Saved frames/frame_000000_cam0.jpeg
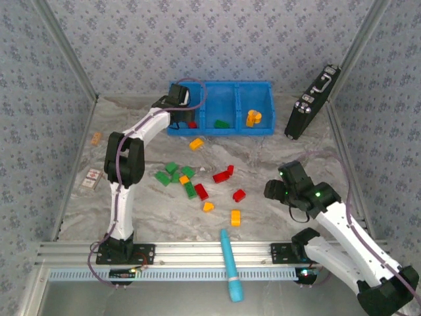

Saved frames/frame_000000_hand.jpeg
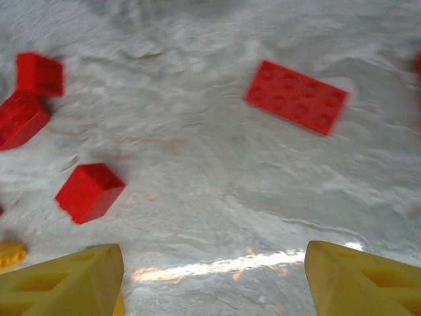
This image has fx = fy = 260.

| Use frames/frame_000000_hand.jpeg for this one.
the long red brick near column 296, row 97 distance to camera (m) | 0.18 |
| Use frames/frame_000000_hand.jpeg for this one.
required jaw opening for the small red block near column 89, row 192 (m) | 0.04 |
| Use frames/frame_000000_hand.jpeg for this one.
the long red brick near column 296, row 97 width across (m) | 0.03 |
